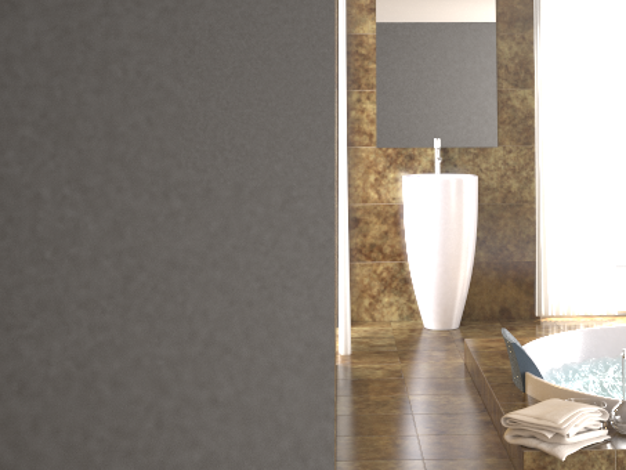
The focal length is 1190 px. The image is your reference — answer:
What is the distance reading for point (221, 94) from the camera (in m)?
3.78

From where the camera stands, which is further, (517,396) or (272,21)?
(517,396)

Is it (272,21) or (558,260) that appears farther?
(558,260)

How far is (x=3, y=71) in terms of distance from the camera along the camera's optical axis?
3783mm

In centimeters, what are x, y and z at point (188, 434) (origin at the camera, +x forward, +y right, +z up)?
(389, -37, -58)

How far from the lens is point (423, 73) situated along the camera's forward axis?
7530mm

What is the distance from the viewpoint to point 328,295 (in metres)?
3.84

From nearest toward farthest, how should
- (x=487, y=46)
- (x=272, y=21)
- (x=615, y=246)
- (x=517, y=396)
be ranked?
(x=272, y=21) → (x=517, y=396) → (x=487, y=46) → (x=615, y=246)

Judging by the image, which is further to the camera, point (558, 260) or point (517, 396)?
point (558, 260)

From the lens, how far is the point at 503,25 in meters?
7.49

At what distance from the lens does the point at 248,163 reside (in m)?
3.80

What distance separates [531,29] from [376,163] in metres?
1.30

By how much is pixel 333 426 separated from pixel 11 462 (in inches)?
38.4

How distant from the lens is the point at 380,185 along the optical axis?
7623 millimetres

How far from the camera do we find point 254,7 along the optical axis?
12.3 feet

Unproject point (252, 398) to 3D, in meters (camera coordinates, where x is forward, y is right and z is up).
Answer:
(3.88, -0.18, -0.48)

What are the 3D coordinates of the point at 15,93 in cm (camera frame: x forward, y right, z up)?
(379, -93, 44)

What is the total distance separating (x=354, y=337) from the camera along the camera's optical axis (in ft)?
23.6

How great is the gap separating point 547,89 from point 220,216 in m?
4.20

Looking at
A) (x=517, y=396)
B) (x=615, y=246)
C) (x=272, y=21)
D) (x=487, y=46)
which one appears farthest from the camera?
(x=615, y=246)

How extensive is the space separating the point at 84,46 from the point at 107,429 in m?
1.16

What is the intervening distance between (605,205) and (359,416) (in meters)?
2.79

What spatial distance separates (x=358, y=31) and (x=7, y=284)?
13.5 ft
